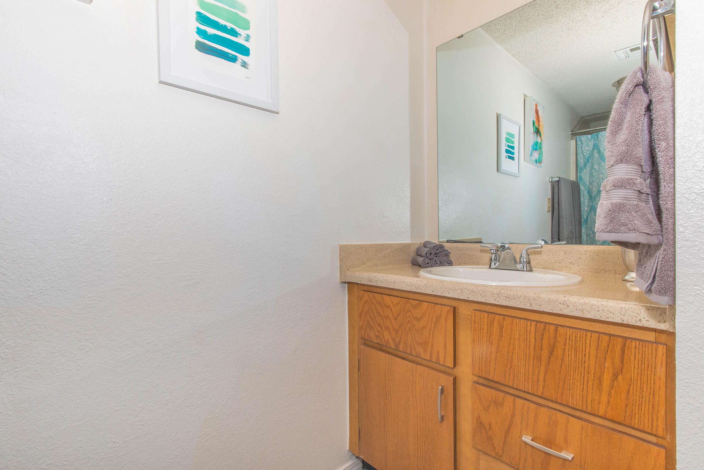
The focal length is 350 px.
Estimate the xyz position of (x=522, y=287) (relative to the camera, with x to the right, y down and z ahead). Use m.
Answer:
(0.45, 0.14, 0.93)

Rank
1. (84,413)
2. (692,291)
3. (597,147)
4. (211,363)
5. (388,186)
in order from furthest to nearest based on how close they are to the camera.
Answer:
(388,186)
(597,147)
(211,363)
(84,413)
(692,291)

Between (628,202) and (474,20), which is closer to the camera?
(628,202)

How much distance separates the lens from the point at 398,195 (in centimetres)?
160

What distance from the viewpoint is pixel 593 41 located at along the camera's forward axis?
1.26 m

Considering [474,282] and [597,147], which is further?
[597,147]

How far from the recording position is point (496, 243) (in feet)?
4.90

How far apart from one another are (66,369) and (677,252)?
1259mm

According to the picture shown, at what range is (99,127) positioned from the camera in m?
0.86

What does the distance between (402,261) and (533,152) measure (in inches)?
27.4

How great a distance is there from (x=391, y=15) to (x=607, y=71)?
91cm

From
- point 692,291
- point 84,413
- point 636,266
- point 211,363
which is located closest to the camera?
point 692,291

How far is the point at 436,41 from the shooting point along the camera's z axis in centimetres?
172

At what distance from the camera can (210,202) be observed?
1036mm

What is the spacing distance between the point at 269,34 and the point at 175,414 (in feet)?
3.90

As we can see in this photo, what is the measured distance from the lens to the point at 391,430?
4.03 feet

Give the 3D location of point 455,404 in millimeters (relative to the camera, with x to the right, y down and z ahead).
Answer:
(306, 501, 1039)

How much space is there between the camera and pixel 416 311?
113cm

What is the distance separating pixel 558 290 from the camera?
0.89 meters

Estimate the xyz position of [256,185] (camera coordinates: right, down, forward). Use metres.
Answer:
(-0.31, -0.16, 1.13)

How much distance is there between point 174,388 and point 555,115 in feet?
5.25

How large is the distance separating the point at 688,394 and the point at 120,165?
1250 mm

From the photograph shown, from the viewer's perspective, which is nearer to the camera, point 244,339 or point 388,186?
point 244,339
